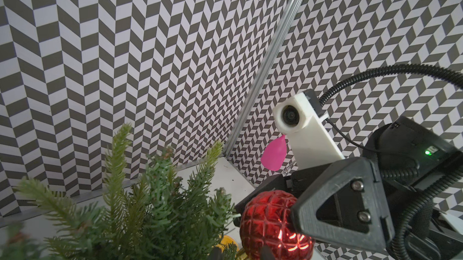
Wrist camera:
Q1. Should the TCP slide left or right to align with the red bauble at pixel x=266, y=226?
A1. Right

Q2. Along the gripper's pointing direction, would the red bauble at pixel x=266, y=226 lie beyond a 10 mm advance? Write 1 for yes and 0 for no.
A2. 1

